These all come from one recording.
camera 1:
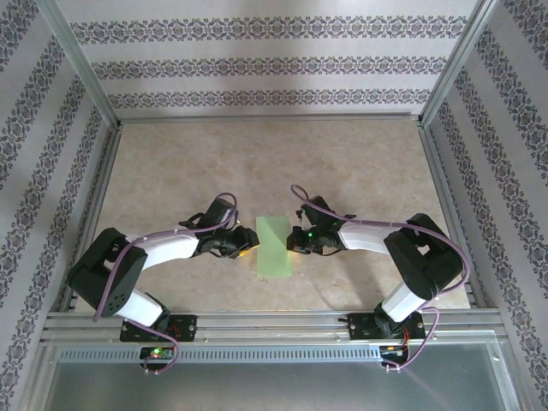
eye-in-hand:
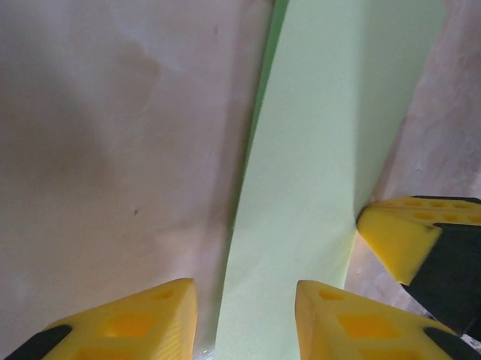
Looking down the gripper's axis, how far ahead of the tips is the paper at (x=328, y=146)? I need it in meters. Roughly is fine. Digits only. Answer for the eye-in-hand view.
0.05
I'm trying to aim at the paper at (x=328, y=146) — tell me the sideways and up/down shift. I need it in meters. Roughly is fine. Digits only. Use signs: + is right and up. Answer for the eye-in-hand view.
(0.03, 0.03)
